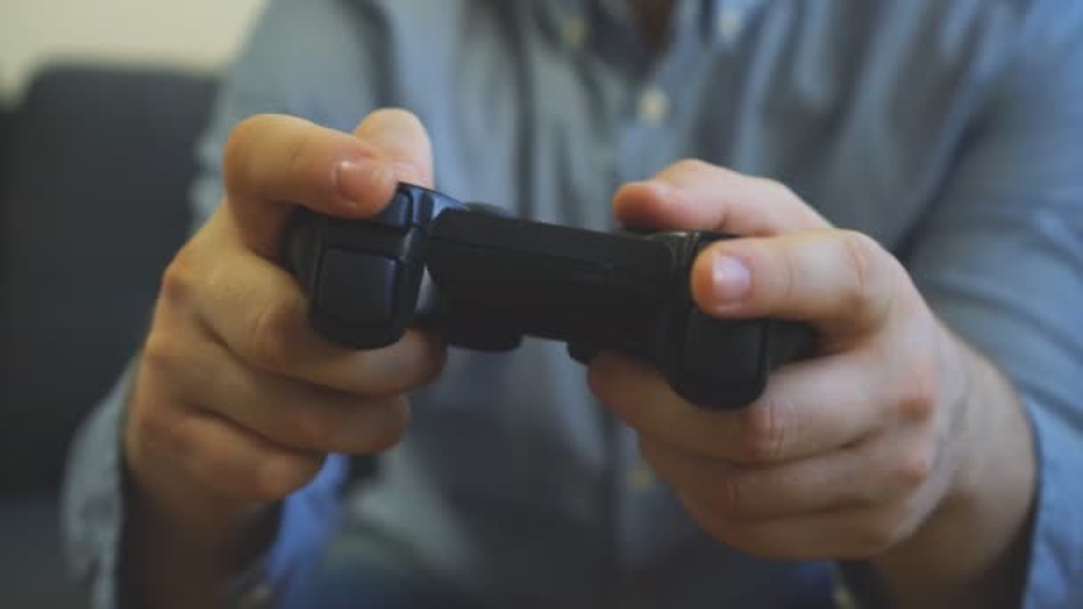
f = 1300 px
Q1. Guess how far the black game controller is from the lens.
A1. about 37.9 cm

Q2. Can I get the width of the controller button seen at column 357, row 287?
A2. about 2.2 cm

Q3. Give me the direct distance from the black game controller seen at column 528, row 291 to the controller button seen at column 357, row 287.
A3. about 5.0 cm

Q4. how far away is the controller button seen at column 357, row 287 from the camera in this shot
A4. about 36.6 cm

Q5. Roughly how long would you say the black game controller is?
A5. about 15.2 cm

